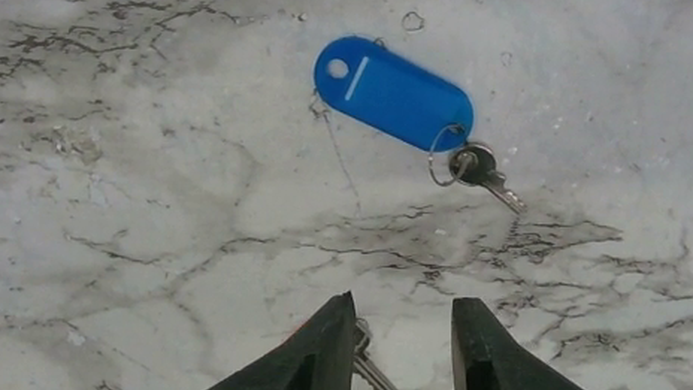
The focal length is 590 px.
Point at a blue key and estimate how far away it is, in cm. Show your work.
Position in the image: (369, 82)
Endpoints: (318, 57), (468, 132)
Size in pixels = sqrt((468 - 318)**2 + (132 - 57)**2) = 168 px
Actual size ~ 4.9 cm
Depth = focal length * actual size / size in pixels = 590 * 4.9 / 168 = 17.2 cm
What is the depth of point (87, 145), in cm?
17.6
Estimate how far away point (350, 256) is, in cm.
20.3
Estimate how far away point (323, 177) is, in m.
0.186
